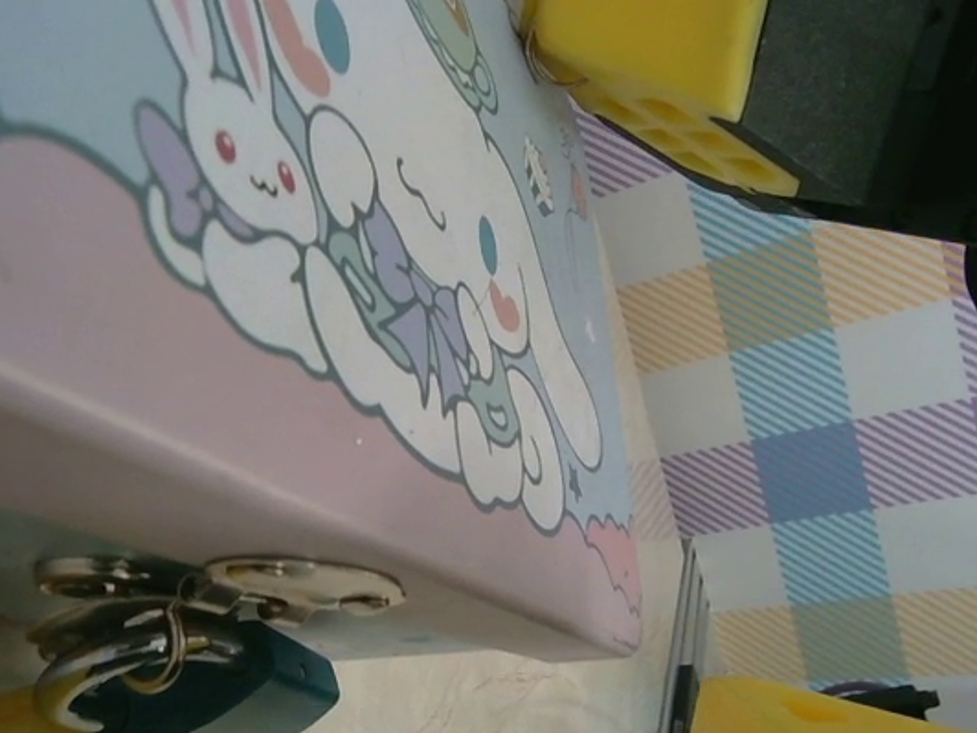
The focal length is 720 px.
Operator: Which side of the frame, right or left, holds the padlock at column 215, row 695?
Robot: Left
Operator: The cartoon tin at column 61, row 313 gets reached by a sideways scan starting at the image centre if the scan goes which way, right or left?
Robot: Left
